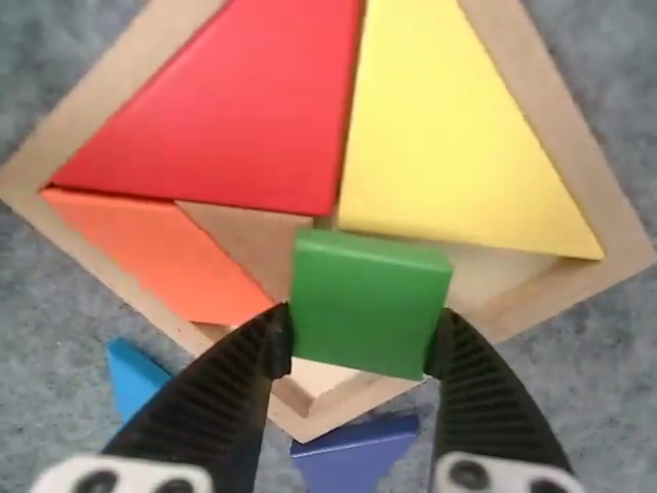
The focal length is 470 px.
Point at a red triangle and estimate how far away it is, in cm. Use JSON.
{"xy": [237, 114], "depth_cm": 10.6}
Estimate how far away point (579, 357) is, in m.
0.153
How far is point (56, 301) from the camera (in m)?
0.147
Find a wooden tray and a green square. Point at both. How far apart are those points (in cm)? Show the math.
Wooden tray: pixel (608, 220), depth ≈ 11.8 cm
Green square: pixel (370, 298), depth ≈ 11.3 cm
Offset in the image plane ≈ 6.4 cm
Depth offset = 11.8 − 11.3 = 0.5 cm
Straight-line distance = √(offset in the image plane² + depth offset²) = √(6.4² + 0.5²) = 6.4 cm
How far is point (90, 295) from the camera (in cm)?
14.5
